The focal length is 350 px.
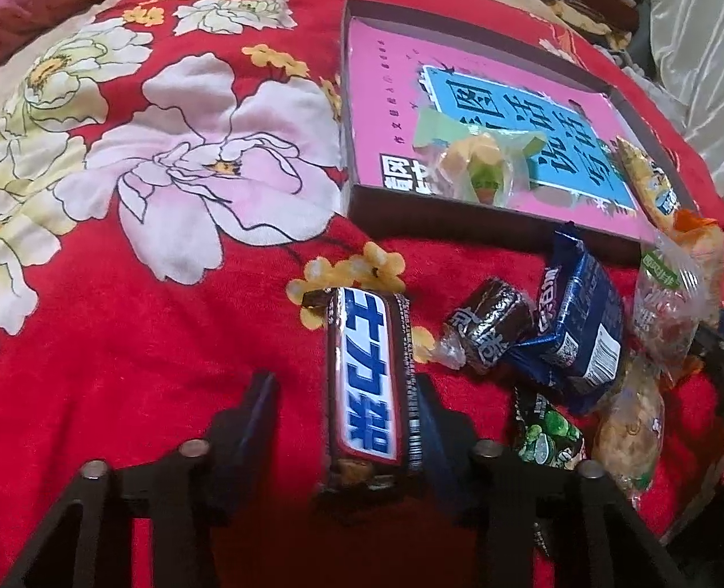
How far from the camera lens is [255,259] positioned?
0.117 metres

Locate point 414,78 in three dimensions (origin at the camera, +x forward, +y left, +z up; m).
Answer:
(0.214, -0.038, 0.151)

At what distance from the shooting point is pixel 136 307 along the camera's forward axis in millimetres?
108

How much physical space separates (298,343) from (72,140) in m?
0.191

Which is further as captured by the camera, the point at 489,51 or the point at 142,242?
the point at 489,51

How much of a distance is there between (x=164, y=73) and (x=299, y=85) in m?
0.083

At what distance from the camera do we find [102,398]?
98 millimetres

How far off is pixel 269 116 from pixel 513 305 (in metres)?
0.149

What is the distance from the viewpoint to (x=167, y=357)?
10.4 cm

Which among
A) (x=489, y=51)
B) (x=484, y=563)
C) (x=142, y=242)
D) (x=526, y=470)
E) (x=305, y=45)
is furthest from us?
(x=489, y=51)

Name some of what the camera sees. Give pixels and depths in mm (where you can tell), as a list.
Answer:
- dark wrapped candy [490,324]: 123 mm
- brown chocolate bar [370,378]: 104 mm
- red floral blanket [124,327]: 106 mm
- green pack [548,436]: 107 mm
- clear-wrapped pastry [633,424]
- yellow-green candy [479,167]: 142 mm

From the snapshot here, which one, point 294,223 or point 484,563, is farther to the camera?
point 294,223

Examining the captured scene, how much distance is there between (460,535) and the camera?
0.103 m

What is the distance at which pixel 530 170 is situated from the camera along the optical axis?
19.3cm

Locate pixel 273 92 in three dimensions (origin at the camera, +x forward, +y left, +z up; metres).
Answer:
(0.166, 0.047, 0.110)

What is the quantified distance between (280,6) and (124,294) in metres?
0.261

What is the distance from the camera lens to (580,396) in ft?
0.427

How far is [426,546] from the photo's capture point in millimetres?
99
